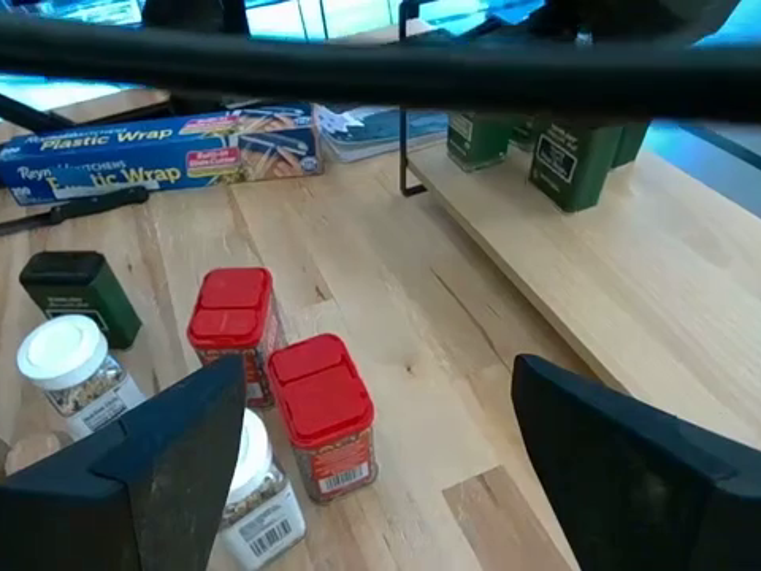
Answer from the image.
Looking down the gripper's axis, the fingertips are behind the white-lidded jar at <67, 365> by 14.6 cm.
The left/right displacement of the white-lidded jar at <67, 365> relative to the tool tip is 15.3 cm left.
